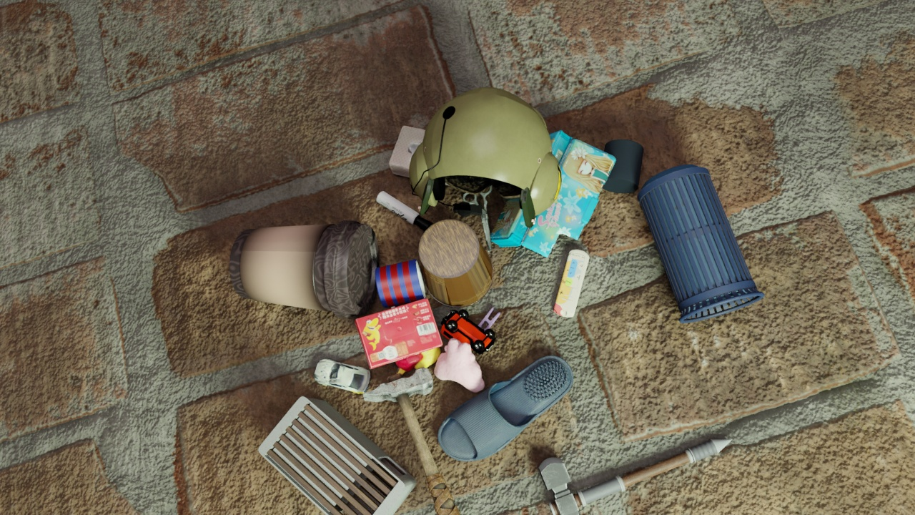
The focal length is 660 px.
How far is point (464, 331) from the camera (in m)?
1.145
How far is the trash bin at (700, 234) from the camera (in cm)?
113.1
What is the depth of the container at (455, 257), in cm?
114.6
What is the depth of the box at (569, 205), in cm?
118.4
